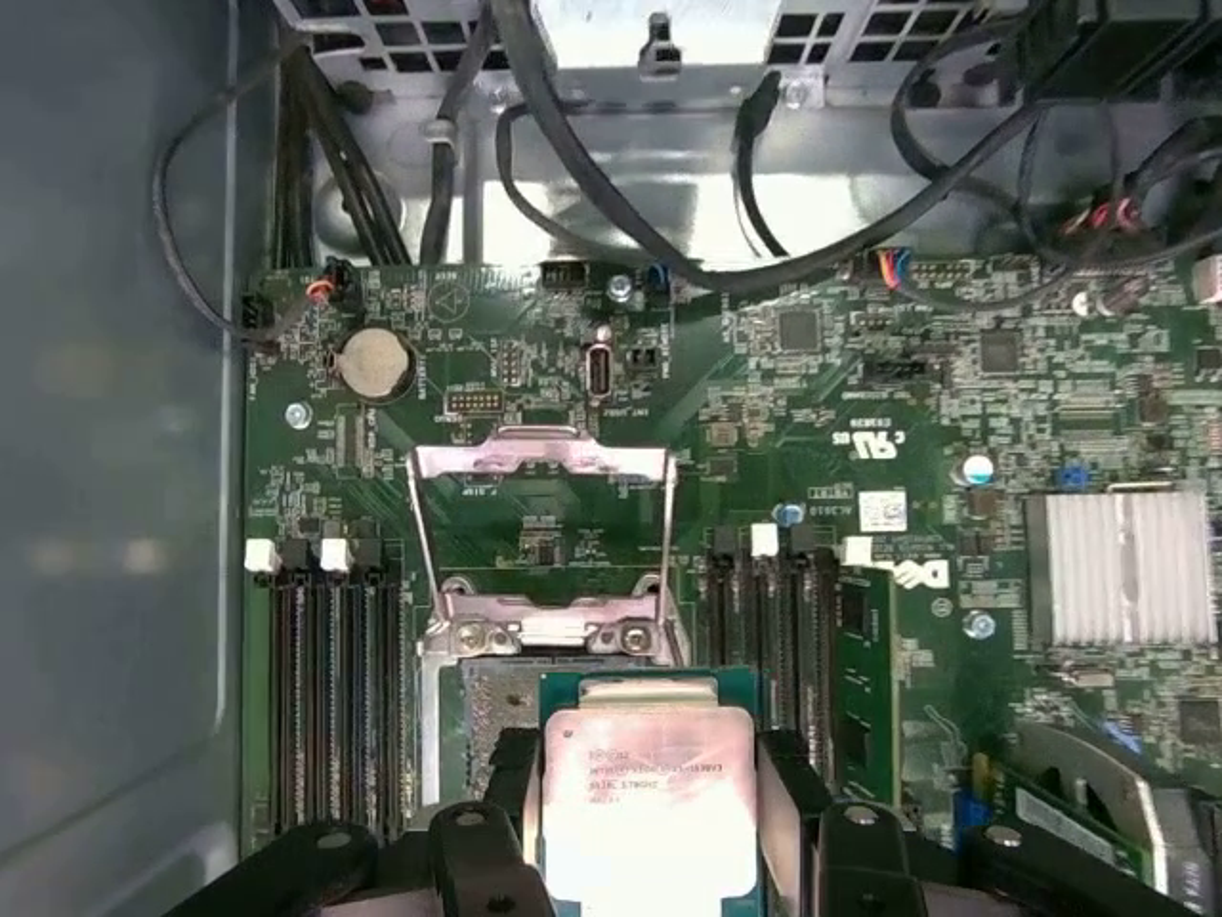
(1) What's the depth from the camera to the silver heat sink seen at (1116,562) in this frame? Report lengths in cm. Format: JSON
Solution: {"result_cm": 20.6}
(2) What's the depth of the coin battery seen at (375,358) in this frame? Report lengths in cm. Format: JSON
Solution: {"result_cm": 21.6}
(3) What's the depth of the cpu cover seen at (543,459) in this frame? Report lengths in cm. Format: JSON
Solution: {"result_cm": 21.8}
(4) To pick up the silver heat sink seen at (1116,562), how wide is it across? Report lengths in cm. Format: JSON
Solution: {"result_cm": 4.6}
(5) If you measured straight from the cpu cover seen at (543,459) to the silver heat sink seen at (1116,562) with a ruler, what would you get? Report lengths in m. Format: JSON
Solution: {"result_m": 0.161}
